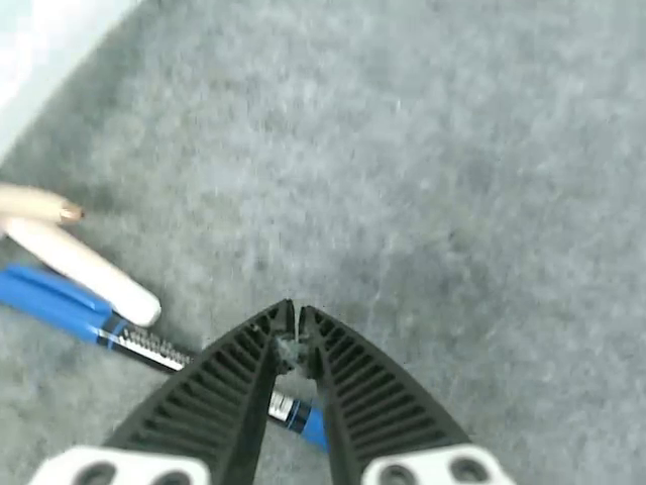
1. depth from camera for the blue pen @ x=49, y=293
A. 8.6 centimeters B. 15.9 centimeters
B
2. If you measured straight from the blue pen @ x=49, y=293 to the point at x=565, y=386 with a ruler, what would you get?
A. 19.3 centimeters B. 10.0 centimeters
A
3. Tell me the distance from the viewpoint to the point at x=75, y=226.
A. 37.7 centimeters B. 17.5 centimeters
B
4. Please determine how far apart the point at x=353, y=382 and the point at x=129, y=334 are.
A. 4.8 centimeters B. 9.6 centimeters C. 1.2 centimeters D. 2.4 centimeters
B
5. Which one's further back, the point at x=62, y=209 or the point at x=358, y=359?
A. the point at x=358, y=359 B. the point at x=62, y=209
B
